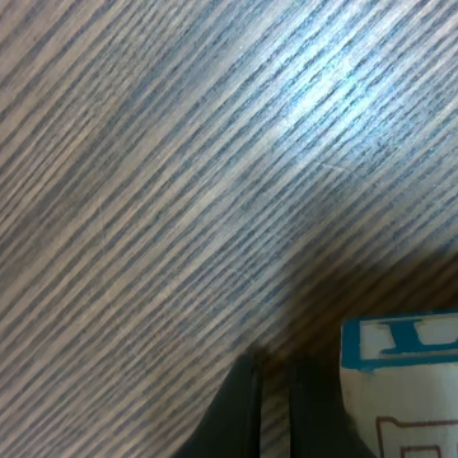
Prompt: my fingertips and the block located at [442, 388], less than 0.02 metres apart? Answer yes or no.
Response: No

